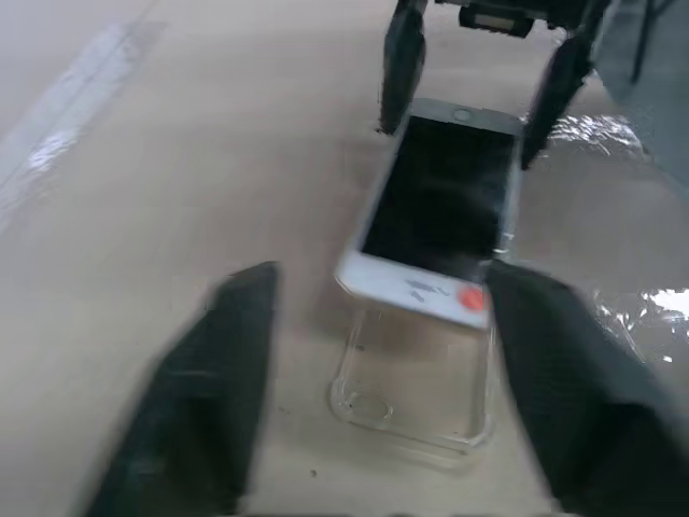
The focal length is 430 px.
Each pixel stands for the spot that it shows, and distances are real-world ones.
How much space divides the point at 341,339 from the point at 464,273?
2.14 inches

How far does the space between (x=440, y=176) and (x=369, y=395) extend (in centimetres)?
9.5

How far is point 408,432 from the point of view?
5.75 inches

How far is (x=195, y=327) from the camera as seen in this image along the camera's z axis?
0.077m

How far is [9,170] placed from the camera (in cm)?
24.7

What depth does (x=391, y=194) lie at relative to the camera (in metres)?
0.175

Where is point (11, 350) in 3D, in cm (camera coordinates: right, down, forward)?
(-13.7, 3.7, 17.2)

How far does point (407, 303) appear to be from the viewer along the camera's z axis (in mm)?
144

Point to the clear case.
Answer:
(416, 377)

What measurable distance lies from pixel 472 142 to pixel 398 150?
0.112 ft

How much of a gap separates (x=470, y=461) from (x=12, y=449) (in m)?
0.158

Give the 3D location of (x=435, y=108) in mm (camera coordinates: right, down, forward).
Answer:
(44, -73, 204)

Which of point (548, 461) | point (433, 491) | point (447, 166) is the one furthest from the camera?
point (447, 166)

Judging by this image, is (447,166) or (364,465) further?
(447,166)

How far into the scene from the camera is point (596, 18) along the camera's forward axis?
0.177 meters

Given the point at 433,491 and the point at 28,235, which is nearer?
the point at 433,491

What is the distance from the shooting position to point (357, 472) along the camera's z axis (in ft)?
0.453

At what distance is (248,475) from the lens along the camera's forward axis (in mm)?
76
